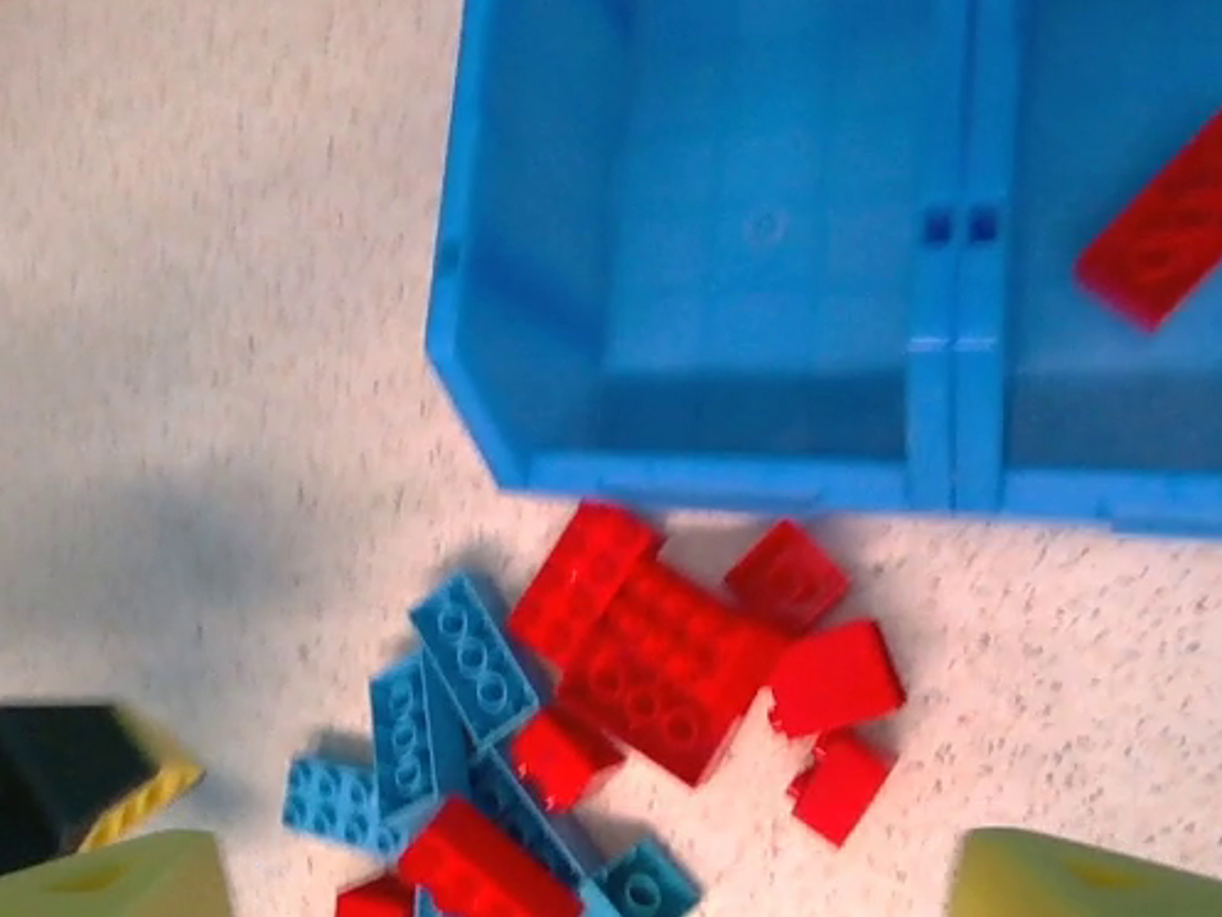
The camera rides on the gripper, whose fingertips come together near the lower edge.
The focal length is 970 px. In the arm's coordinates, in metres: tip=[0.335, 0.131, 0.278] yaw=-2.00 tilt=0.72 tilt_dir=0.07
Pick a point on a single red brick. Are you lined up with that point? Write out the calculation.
Single red brick: pixel (1198, 210)
Spot straight below the gripper: (884, 722)
Gap right in the image: about 0.106 m
Gap up in the image: about 0.156 m
Image right, in the arm's axes = (cos(yaw), sin(yaw)) = (cos(-2.00), sin(-2.00)) = (-0.416, -0.909)
Image up, in the arm's axes = (-sin(yaw), cos(yaw)) = (0.909, -0.416)
Move = gap right * image right + gap up * image up = 0.106 * (-0.416, -0.909) + 0.156 * (0.909, -0.416) = (0.098, -0.161) m
Goal = tip + move = (0.335, 0.131) + (0.098, -0.161) = (0.433, -0.030) m
Distance to move = sqrt(0.098^2 + (-0.161)^2) = 0.188 m
Lined up (within 0.02 m)? 0.188 >= 0.02, so no
